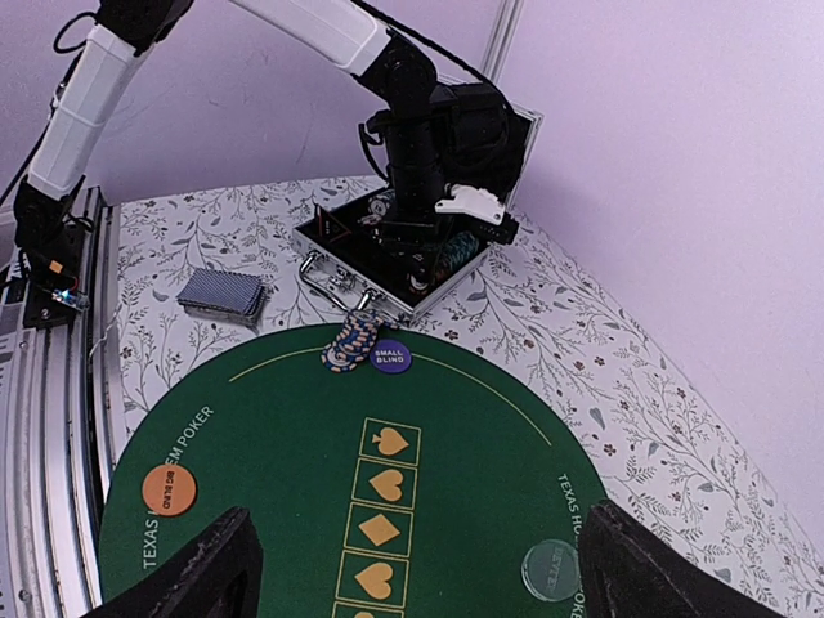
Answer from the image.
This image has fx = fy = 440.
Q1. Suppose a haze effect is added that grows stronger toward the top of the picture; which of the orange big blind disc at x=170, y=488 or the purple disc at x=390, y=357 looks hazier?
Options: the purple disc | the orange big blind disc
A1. the purple disc

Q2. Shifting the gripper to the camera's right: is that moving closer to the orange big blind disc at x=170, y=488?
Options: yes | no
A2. no

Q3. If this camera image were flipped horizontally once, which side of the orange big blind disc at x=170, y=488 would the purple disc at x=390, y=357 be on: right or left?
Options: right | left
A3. left

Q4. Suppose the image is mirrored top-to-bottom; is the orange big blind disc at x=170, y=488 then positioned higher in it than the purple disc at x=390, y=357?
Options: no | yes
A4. yes

